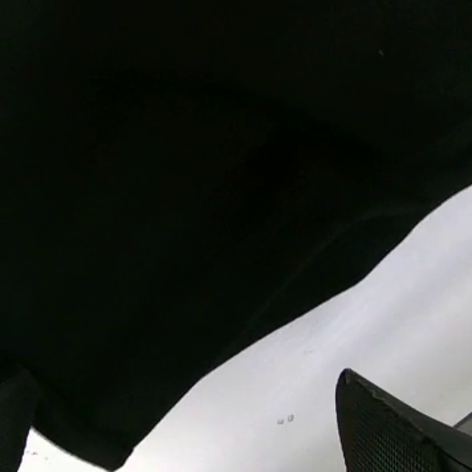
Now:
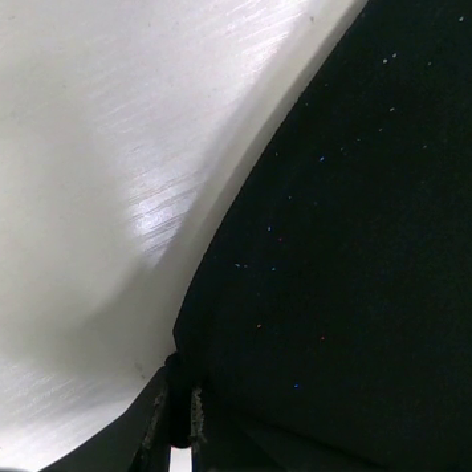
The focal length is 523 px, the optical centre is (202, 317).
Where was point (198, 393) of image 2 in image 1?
on the gripper
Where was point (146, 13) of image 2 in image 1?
out of view
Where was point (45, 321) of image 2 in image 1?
out of view
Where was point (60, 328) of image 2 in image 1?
out of view
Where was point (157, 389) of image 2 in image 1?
on the gripper
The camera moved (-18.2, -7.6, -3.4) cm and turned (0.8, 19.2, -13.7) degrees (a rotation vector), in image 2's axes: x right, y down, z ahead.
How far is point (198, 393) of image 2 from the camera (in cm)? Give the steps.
Match in image 1: it moves with the camera, so can't triangulate
Depth by eye ≈ 12.2 cm
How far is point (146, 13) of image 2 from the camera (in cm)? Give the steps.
Match in image 1: out of view, so can't triangulate
Depth by eye ≈ 9.6 cm
